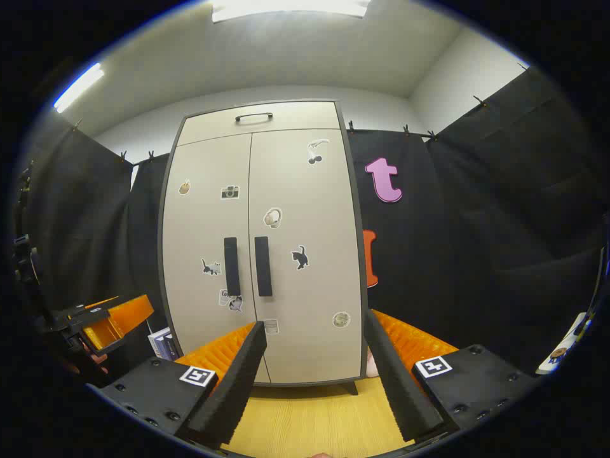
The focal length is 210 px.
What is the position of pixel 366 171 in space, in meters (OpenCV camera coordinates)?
(0.332, -0.353, 1.020)

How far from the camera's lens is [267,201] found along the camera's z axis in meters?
0.485

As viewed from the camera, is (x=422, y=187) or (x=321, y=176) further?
(x=422, y=187)

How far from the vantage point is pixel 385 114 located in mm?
1729

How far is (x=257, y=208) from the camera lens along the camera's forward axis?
1.580 feet

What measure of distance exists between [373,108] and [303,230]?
2.078m

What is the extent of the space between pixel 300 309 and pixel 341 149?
0.489m

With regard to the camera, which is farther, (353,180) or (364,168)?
(364,168)

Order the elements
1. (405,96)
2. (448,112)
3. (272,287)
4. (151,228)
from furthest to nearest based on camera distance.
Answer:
(405,96) > (448,112) > (151,228) > (272,287)

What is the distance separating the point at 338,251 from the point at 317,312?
17.3 cm

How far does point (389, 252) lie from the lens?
94.8 centimetres

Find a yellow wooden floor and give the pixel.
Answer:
(313, 420)

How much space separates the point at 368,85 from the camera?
1.757m

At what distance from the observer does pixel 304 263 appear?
0.464 m

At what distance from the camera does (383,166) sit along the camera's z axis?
3.361 feet

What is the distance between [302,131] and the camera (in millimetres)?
531

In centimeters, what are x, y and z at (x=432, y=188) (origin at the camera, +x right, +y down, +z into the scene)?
(74.8, -27.5, 100.9)

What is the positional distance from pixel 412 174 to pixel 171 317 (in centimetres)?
132.0
